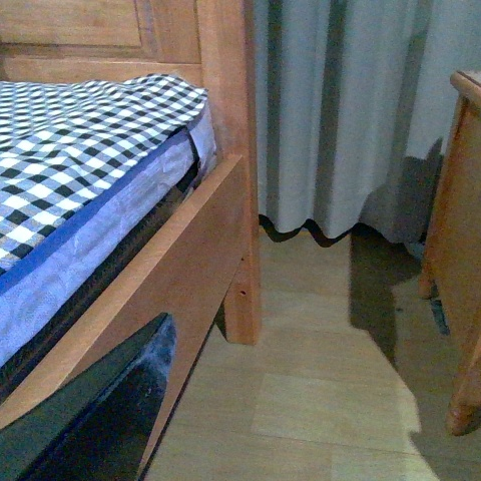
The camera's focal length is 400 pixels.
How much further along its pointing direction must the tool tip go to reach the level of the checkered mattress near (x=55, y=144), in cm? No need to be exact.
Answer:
21cm
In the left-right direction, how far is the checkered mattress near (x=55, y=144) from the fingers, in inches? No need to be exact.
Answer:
left by 7in
